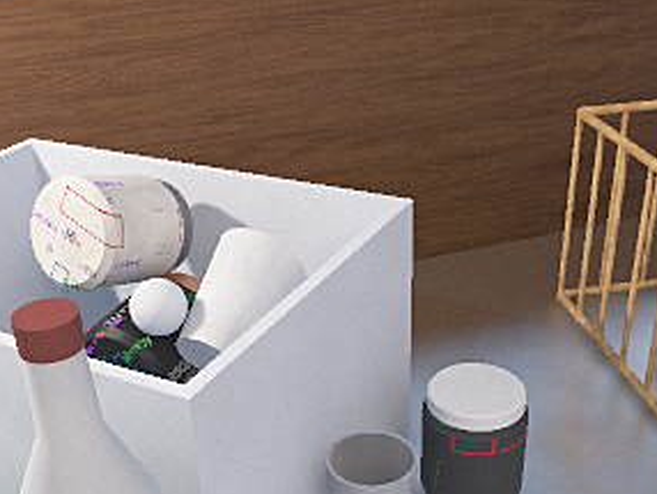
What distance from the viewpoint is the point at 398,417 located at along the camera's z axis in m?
0.78

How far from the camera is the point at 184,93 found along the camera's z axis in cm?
118.1

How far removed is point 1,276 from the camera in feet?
2.85

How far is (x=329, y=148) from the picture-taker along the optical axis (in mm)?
1280

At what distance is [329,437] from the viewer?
655mm

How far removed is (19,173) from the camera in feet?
2.86

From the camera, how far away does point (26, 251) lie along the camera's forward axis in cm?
89.3
